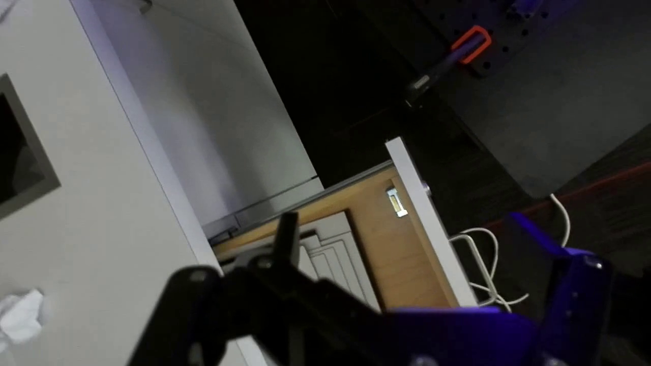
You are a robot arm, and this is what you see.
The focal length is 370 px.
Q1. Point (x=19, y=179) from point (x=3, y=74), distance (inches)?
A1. 5.6 in.

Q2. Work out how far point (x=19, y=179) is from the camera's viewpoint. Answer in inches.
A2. 20.3 in.

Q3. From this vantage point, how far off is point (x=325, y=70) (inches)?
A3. 49.0 in.

